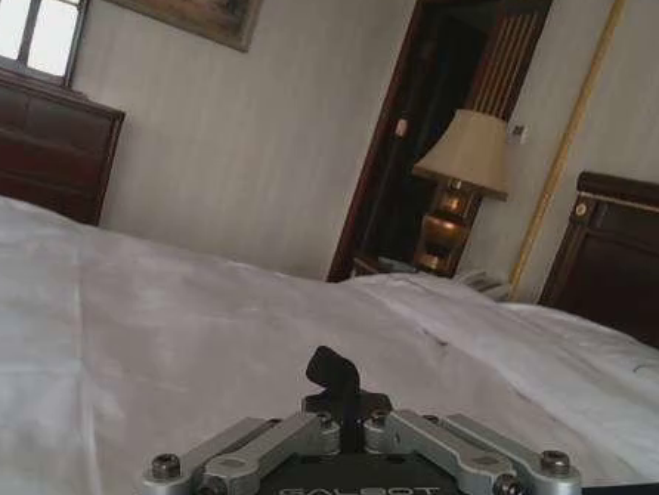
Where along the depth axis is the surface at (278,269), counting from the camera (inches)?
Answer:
About 148.4 inches.
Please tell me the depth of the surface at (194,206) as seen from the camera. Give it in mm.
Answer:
About 3447 millimetres.
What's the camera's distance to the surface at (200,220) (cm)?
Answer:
About 348.1 centimetres.
